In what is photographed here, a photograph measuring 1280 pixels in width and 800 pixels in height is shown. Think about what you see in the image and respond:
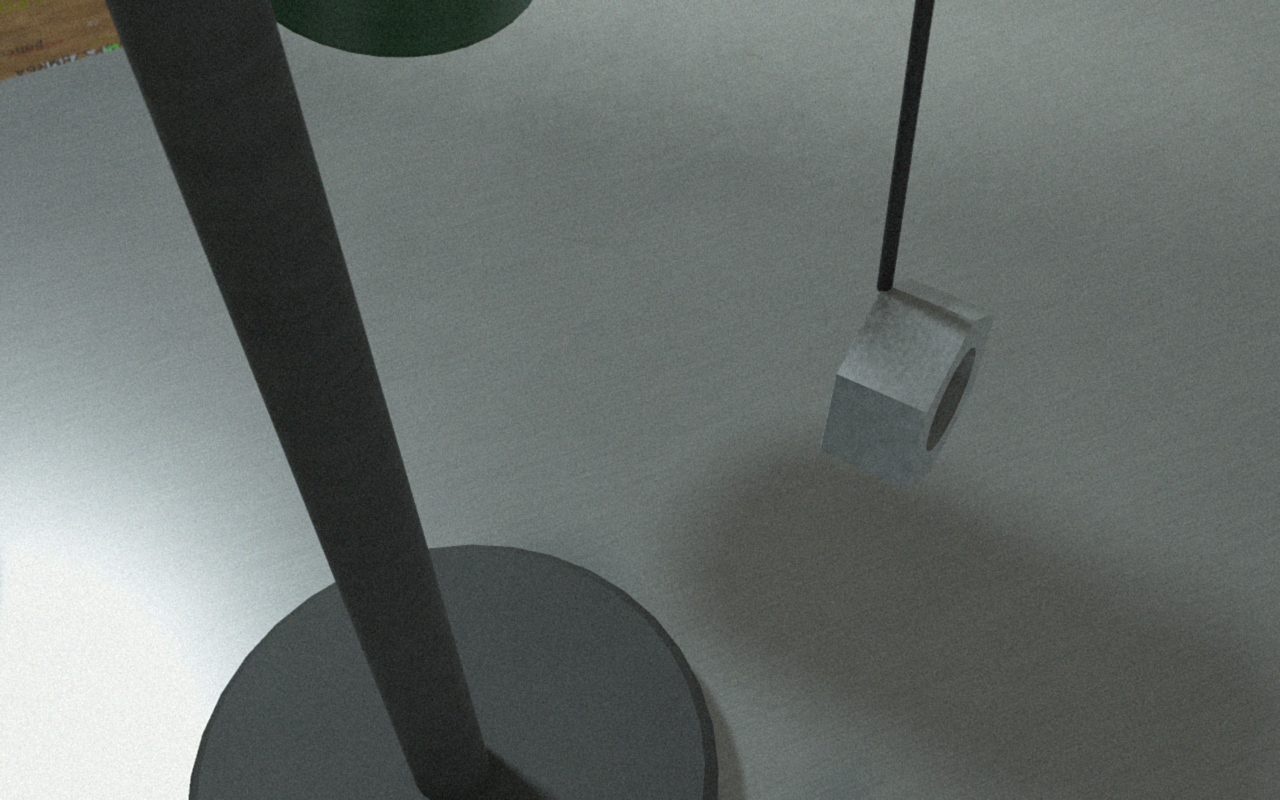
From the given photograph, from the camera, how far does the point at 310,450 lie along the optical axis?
22.0 cm

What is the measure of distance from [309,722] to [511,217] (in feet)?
0.563

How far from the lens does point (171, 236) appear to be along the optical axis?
45.1 centimetres

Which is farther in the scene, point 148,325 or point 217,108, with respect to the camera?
point 148,325

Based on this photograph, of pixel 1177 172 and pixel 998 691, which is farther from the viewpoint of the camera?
pixel 1177 172

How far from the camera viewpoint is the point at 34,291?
1.443 feet

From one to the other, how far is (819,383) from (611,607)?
0.308 ft

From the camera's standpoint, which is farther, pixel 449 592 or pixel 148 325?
pixel 148 325

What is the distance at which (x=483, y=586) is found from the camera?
360mm

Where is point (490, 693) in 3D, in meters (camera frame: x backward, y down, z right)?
(-0.343, 0.066, -0.034)

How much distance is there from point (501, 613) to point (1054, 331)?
173 mm

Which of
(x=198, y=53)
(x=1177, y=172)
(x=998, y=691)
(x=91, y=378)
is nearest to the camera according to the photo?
(x=198, y=53)

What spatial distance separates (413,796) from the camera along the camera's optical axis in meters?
0.329

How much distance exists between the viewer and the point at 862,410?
10.26 inches

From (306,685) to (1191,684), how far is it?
20.5 centimetres

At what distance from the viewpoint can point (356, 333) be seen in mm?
209

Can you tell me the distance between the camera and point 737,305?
0.427 meters

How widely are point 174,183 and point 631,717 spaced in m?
0.233

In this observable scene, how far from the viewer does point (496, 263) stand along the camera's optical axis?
44.0 cm

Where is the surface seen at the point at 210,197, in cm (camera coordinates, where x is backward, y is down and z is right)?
(-17.8, -2.4, -5.1)

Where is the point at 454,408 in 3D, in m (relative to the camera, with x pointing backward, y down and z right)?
(-0.409, 0.002, -0.050)

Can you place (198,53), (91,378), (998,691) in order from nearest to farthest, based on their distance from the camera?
(198,53)
(998,691)
(91,378)

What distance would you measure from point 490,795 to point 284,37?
283 mm
